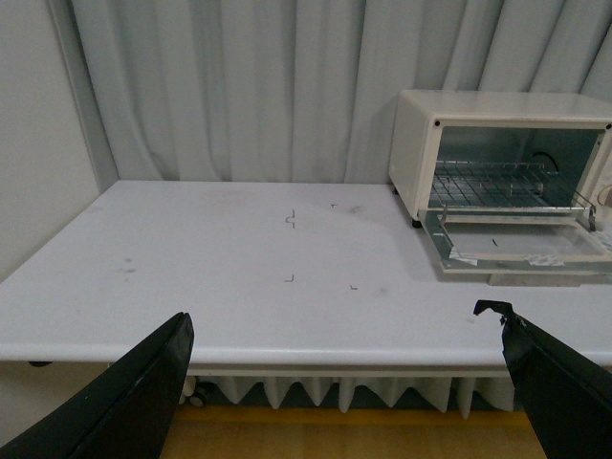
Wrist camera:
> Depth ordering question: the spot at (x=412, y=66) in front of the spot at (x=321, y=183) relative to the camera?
Yes.
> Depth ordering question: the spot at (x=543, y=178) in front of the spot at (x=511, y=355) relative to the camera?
No.
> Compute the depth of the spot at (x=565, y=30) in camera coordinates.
63.2 centimeters.
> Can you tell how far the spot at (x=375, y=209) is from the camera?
69.8 centimeters.
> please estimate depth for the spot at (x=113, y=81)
66.0 centimeters.
